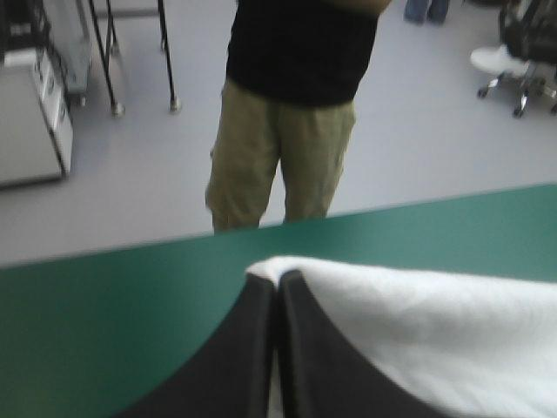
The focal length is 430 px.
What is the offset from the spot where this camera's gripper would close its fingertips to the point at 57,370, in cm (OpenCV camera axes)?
(-30.5, 22.4, 48.7)

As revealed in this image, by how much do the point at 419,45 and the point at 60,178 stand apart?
2848 mm

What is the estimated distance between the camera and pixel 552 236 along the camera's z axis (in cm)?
80.2

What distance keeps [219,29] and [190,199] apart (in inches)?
84.60

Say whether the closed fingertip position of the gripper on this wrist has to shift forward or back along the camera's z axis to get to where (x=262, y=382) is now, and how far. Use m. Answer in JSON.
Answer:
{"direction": "back", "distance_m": 0.050}

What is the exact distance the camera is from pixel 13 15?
1.97 metres

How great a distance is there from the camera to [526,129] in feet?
8.52

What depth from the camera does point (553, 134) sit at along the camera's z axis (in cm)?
255.6

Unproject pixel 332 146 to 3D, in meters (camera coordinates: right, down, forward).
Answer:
(0.130, -0.094, 0.986)

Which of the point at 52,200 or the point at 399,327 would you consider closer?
the point at 399,327

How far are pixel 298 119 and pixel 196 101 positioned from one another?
1.95 m

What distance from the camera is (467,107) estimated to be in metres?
2.77

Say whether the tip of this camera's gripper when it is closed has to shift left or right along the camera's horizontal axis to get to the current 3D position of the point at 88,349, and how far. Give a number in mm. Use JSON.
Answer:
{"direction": "left", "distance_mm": 273}

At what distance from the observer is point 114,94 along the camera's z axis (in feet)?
9.14

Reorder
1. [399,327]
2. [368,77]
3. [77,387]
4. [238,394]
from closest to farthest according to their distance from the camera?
[238,394], [399,327], [77,387], [368,77]

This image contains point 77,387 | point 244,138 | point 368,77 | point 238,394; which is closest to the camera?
point 238,394

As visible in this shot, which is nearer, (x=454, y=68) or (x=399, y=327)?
(x=399, y=327)

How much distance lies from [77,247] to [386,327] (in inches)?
74.71

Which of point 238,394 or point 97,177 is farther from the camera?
point 97,177

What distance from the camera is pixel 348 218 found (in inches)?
33.37

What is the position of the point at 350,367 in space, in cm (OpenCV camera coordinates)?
(1.2, 3.0, 7.2)

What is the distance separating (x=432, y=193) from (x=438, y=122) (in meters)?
0.70

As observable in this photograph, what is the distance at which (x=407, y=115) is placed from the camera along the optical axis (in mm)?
2677

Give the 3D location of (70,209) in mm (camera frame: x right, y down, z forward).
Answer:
(-936, 100, 1988)

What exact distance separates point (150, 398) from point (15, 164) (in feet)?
7.50

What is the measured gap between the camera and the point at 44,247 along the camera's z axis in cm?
180.6

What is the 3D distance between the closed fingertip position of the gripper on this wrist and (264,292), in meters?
0.02
